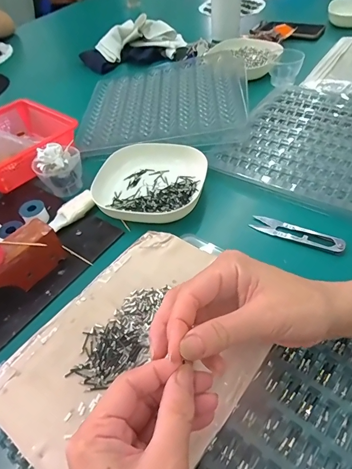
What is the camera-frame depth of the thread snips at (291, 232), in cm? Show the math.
Edges: (250, 224), (343, 251)
Physical size across the view ≈ 11.0 cm
Size in pixels = √((343 - 250)² + (251 - 224)²) = 97 px
Focal length ≈ 340 px
Distance = focal length × physical size / size in pixels = 340 × 11.0 / 97 = 38.6 cm
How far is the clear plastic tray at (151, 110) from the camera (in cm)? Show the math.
Edges: (77, 130), (248, 101)
Physical size across the view ≈ 29.7 cm
Size in pixels = √((248 - 77)² + (130 - 101)²) = 173 px
Distance = focal length × physical size / size in pixels = 340 × 29.7 / 173 = 58.4 cm
